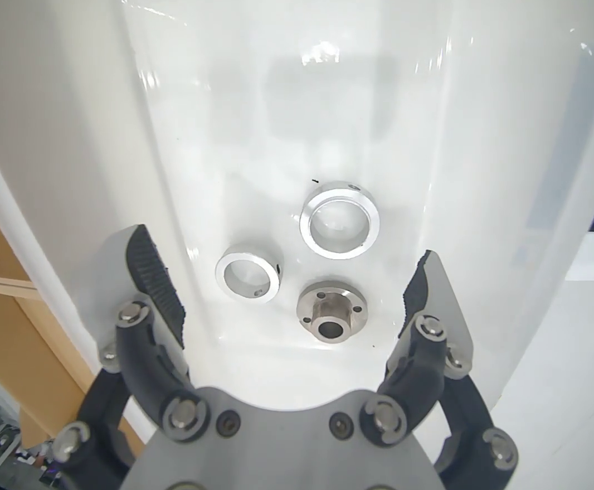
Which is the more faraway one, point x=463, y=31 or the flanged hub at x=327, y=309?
The flanged hub at x=327, y=309 is deeper.
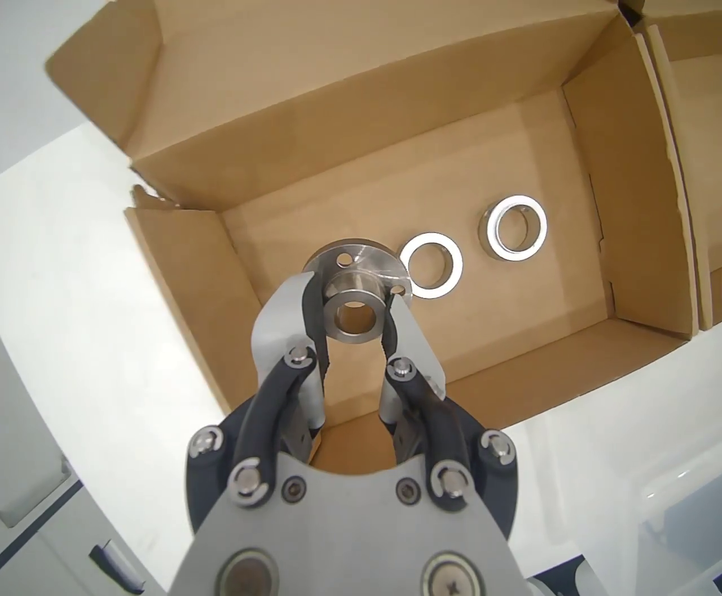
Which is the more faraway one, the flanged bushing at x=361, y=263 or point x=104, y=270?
Point x=104, y=270 is deeper.
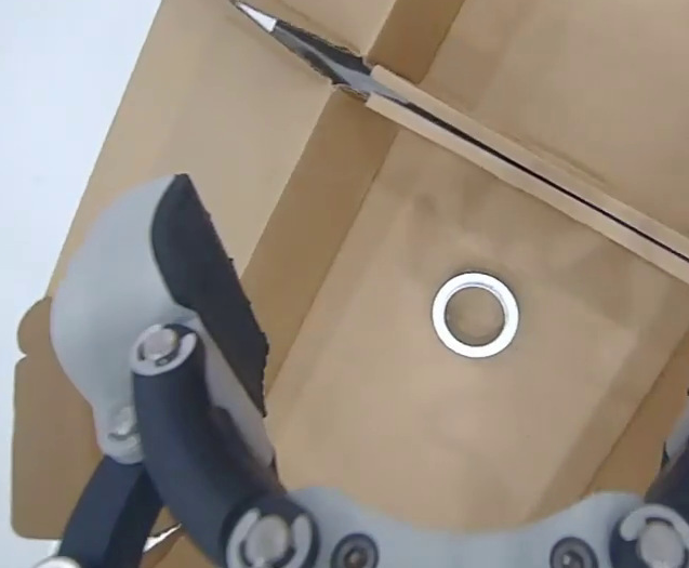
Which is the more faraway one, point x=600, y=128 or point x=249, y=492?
Point x=600, y=128 is deeper.
